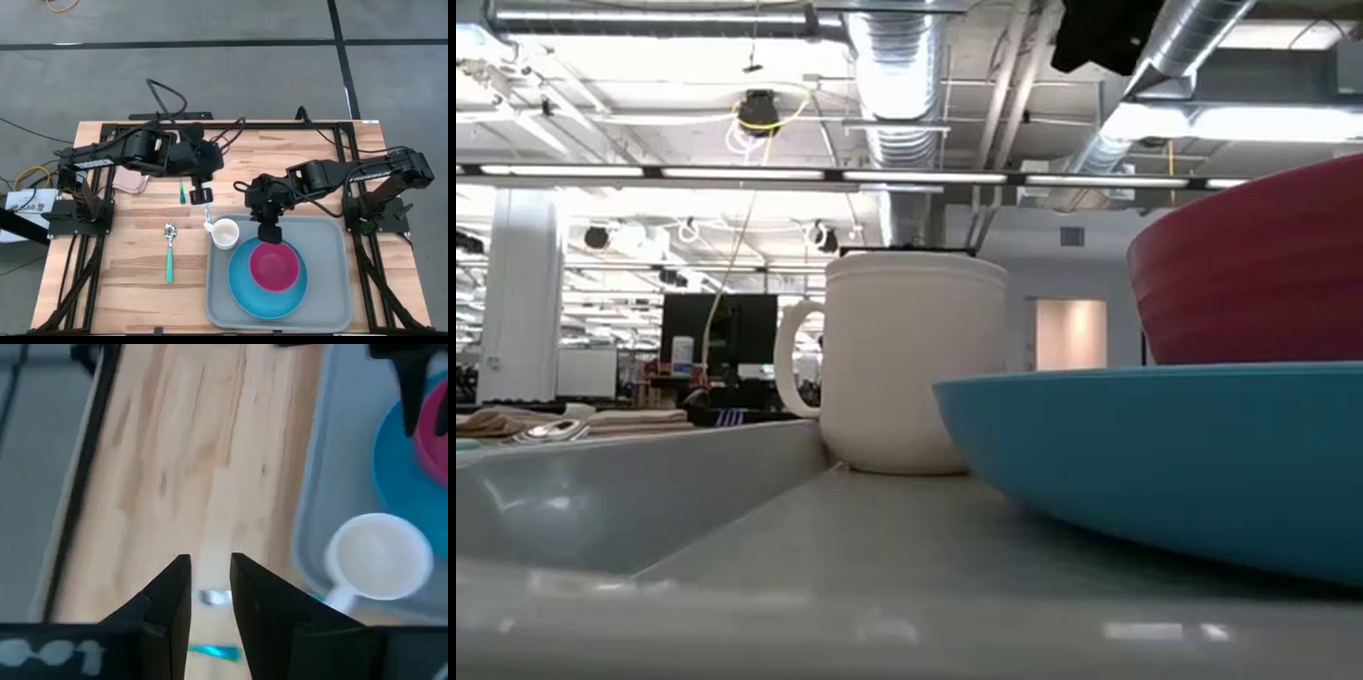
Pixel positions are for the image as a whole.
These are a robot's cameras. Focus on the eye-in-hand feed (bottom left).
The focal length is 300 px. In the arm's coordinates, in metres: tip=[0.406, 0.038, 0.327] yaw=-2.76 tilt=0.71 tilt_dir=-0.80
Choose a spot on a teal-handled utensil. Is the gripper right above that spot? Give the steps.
Teal-handled utensil: pixel (212, 650)
Spot straight below the gripper: (268, 596)
Offset right in the image ≈ -0.081 m
Offset up in the image ≈ -0.070 m
Image right, in the arm's axes = (cos(yaw), sin(yaw)) = (cos(-2.76), sin(-2.76)) = (-0.928, -0.372)
Image up, in the arm's axes = (-sin(yaw), cos(yaw)) = (0.372, -0.928)
Move = offset right × image right + offset up × image up = -0.081 × (-0.928, -0.372) + (-0.070) × (0.372, -0.928) = (0.049, 0.095) m
New position = tip + move = (0.406, 0.038) + (0.049, 0.095) = (0.455, 0.133) m
Length of the move = √(0.049² + 0.095²) = 0.107 m
Lined up (within 0.02 m)? 0.107 ≥ 0.02, so no
